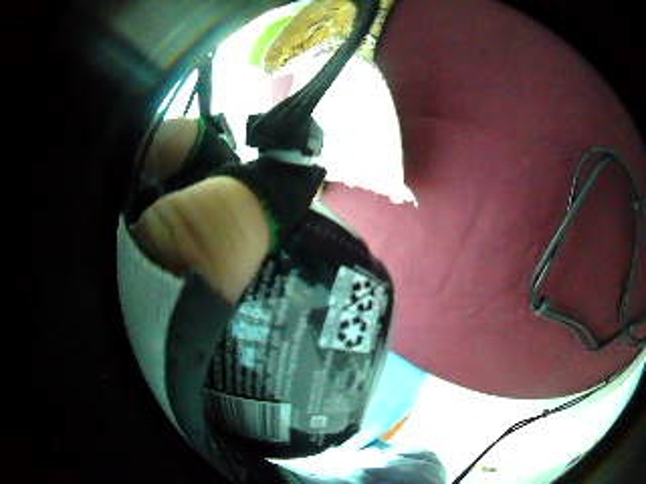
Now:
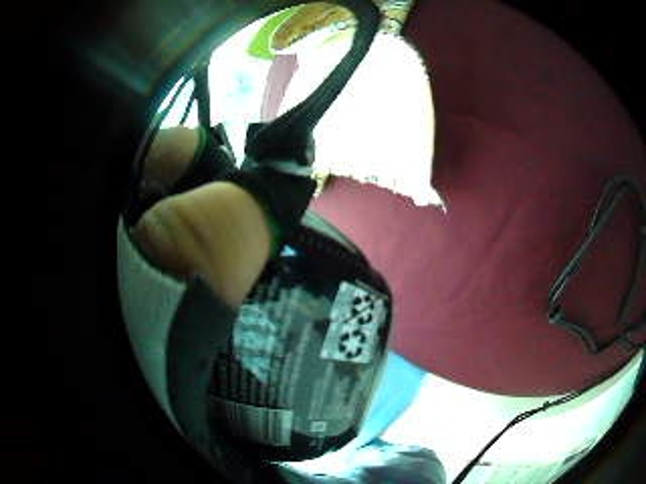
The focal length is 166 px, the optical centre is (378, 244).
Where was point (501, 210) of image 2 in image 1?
[471, 202]
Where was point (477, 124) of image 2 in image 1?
[440, 120]
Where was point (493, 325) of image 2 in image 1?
[479, 321]
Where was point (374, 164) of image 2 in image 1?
[356, 167]
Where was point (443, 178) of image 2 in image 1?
[415, 176]
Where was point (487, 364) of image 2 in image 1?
[480, 362]
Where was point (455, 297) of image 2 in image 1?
[439, 293]
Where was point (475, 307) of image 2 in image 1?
[459, 302]
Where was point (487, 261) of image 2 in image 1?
[464, 254]
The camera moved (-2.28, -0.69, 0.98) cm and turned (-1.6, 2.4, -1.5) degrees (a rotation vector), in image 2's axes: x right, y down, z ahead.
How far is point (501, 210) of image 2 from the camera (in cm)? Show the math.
Match in image 1: (471, 202)
Lens distortion: too large to triangulate
Depth by eye: about 8.8 cm
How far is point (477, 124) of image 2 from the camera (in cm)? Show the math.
Match in image 1: (440, 120)
Lens distortion: too large to triangulate
Depth by eye: about 7.4 cm
